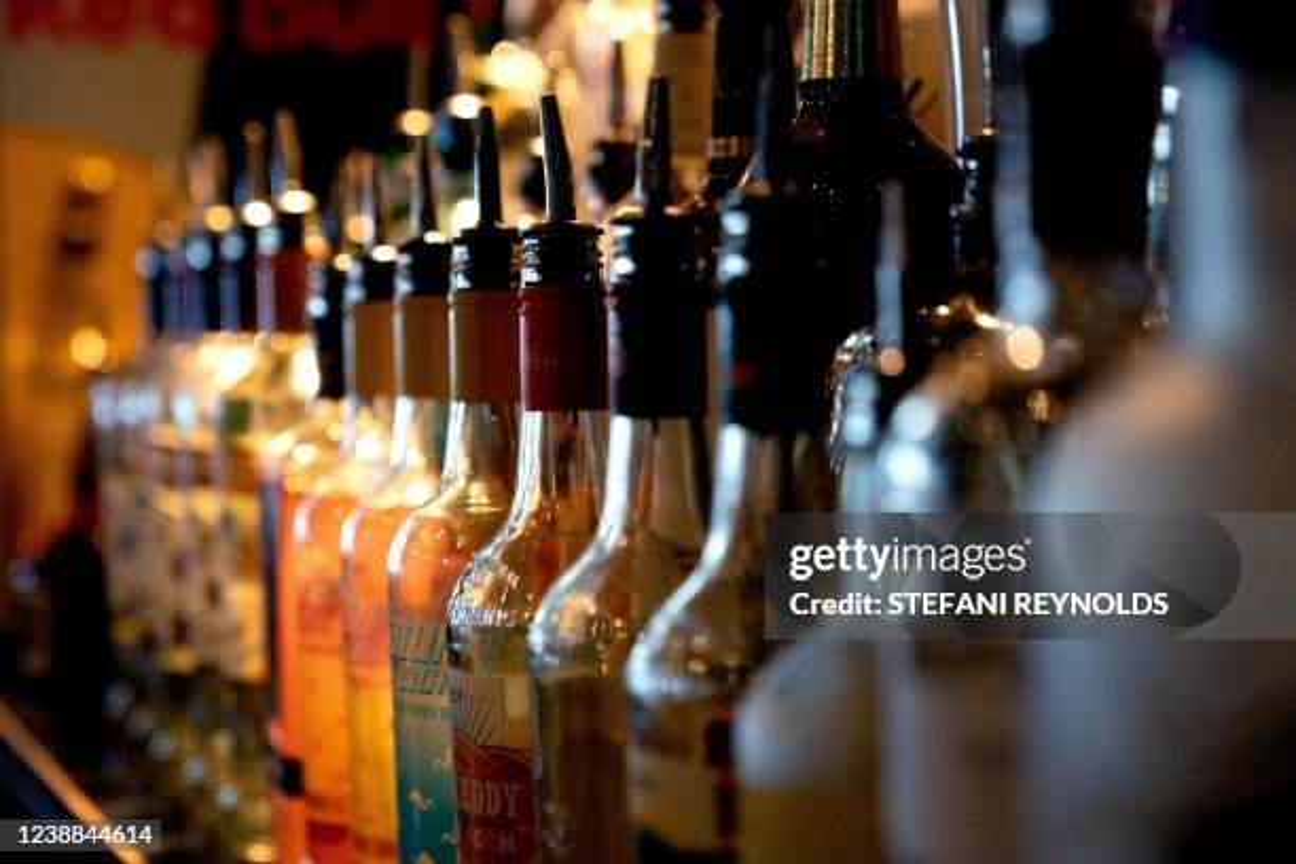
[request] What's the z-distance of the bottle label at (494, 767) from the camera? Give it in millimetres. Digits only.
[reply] 1124
